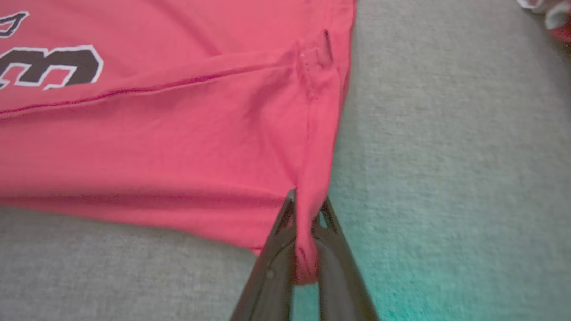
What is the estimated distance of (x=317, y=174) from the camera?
98 mm

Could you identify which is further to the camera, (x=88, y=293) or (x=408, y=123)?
(x=408, y=123)

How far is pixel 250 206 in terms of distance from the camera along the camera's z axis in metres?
0.104

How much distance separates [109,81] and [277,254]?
0.125 metres

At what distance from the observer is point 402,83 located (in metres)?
0.129

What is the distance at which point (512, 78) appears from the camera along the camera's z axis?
0.129 meters

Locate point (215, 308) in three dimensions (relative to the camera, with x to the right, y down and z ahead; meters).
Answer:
(-0.025, 0.053, 0.091)

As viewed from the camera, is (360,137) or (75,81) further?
(75,81)

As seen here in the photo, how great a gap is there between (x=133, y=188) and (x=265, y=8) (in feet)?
0.415

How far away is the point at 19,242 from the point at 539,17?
0.309 m

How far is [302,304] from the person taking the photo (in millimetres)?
90

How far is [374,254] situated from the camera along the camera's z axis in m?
0.094

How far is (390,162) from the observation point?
11.0cm

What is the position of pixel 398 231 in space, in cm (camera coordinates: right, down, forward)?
(4.4, 2.8, 9.7)

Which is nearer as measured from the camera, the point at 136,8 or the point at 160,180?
the point at 160,180

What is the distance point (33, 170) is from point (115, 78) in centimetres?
5.7

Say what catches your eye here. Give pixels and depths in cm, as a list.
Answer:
- garment (177,138): 12.1 cm

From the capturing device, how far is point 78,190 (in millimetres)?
110
